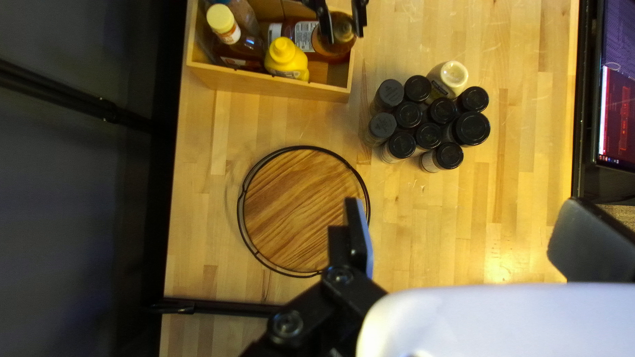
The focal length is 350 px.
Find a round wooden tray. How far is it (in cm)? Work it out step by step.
Location: (301, 181)
Endpoints: (254, 256), (342, 157)
Size in the image = sqrt((342 - 254)^2 + (256 - 157)^2) = 132 px
True size ≈ 24.6 cm
Distance from the camera = focal length * true size / size in the image = 350 * 24.6 / 132 = 65.2 cm
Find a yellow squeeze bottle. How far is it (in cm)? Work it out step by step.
Location: (285, 59)
Endpoints: (285, 77), (292, 40)
Size in the image = sqrt((292 - 285)^2 + (77 - 40)^2) = 38 px
True size ≈ 6.0 cm
Distance from the camera = focal length * true size / size in the image = 350 * 6.0 / 38 = 55.3 cm
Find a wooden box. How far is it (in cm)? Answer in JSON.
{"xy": [327, 87], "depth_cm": 60.4}
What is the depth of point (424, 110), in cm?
58.8
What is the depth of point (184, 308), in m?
0.641
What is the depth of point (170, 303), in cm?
65.1
